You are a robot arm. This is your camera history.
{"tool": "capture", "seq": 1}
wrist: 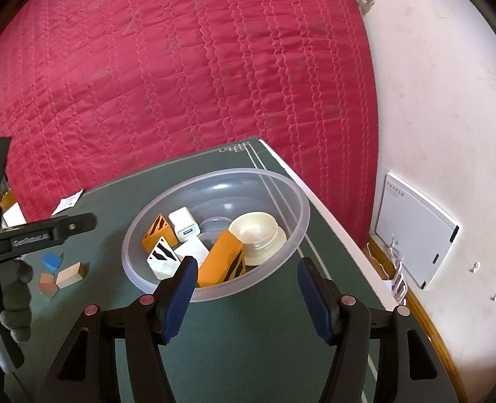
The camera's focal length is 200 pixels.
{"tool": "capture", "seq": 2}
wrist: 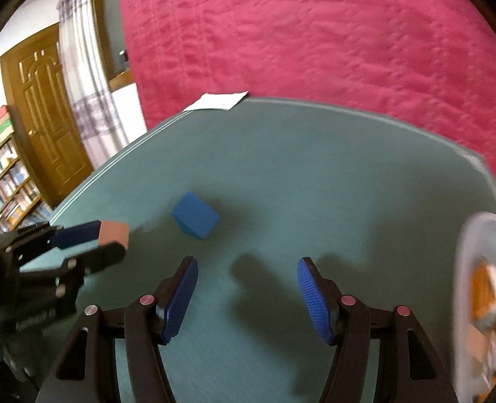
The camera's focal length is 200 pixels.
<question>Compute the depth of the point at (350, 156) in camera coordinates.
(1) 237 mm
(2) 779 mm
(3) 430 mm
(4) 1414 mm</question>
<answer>1</answer>
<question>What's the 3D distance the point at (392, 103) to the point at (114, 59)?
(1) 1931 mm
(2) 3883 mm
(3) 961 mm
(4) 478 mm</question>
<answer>1</answer>
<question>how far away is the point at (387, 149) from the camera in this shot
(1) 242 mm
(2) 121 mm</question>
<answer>1</answer>
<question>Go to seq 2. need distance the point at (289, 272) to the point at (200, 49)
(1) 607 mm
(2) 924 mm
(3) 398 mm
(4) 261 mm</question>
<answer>1</answer>
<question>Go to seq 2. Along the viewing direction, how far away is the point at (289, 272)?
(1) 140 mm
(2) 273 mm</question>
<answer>1</answer>
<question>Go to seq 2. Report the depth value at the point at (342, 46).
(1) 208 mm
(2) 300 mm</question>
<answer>2</answer>
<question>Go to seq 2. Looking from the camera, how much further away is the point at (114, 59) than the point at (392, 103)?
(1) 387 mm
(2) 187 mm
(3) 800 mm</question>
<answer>3</answer>
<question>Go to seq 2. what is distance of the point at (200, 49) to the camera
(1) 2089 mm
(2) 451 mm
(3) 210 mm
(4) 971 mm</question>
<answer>2</answer>
